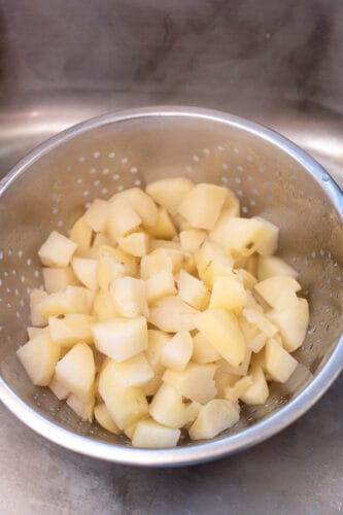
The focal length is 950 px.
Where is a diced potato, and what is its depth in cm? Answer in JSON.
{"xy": [223, 334], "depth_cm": 64.5}
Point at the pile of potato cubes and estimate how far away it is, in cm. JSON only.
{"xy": [164, 313], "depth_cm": 68.0}
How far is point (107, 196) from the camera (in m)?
0.766
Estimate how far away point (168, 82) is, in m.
0.827
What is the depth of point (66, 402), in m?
0.672
